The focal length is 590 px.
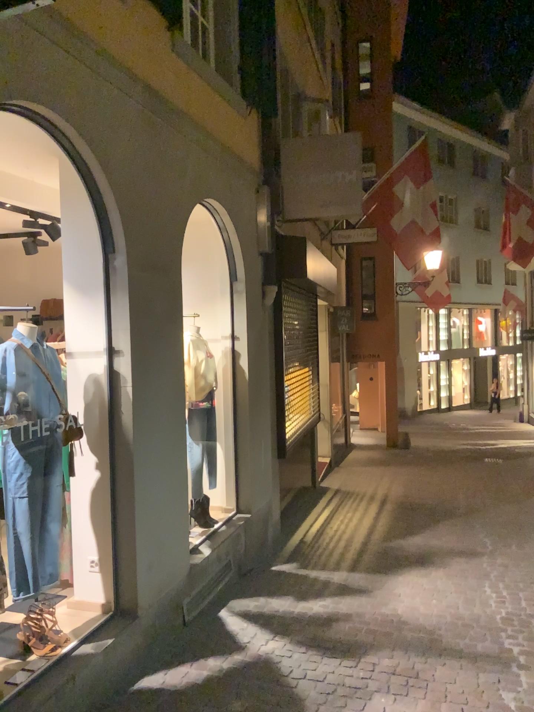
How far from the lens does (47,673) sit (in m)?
2.74

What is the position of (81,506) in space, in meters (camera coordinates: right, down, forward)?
(-1.02, 0.87, 3.27)

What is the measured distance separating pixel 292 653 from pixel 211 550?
47.6 inches

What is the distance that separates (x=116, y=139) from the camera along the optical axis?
3.22 metres

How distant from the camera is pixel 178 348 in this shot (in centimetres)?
370

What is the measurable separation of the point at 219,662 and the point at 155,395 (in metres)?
1.53

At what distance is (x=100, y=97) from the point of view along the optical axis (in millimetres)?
3045

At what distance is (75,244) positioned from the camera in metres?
3.37

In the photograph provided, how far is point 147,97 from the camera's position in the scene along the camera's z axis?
3521 mm

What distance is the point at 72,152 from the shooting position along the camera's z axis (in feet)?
9.64

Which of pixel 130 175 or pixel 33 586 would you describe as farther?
pixel 130 175

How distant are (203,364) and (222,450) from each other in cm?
76

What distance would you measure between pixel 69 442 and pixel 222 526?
2025 millimetres

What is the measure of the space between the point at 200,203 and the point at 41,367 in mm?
1909

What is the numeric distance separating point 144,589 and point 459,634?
200 cm

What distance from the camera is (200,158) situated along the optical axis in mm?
4293

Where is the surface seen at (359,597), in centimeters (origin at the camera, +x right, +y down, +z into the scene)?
(67, 181, 428)

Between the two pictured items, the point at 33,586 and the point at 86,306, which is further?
the point at 86,306

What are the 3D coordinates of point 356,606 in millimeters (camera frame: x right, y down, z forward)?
(629, 1799, 4125)

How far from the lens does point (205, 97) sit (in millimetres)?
4484
